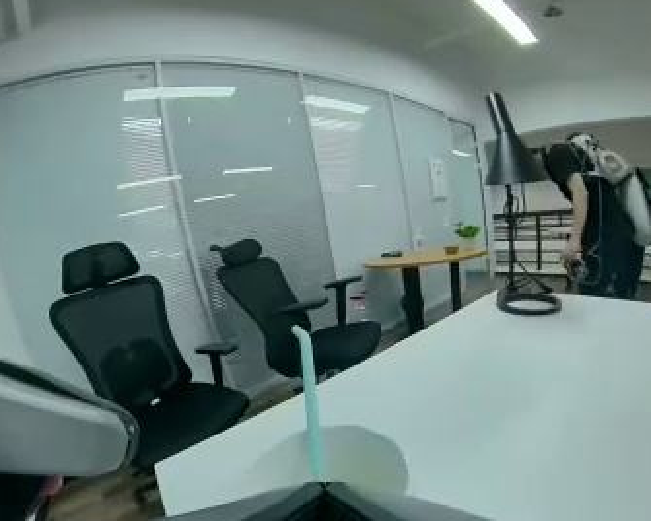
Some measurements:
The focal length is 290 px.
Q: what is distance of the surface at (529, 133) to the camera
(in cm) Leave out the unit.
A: 352
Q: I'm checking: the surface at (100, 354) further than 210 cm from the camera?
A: No.
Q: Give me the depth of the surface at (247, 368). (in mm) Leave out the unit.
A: 1904
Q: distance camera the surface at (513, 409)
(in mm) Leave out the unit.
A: 270
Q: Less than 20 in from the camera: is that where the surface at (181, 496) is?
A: Yes.
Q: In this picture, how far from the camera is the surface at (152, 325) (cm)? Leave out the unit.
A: 123
